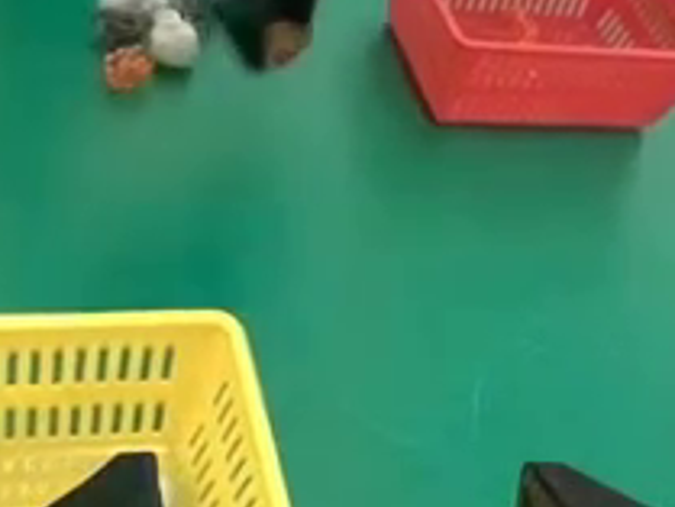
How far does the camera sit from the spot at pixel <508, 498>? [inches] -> 15.3in
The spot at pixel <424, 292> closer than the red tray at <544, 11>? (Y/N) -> Y
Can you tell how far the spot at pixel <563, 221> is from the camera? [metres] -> 0.512m
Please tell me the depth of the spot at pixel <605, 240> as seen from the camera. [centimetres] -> 50.8cm
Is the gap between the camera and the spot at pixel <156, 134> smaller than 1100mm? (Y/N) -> Y
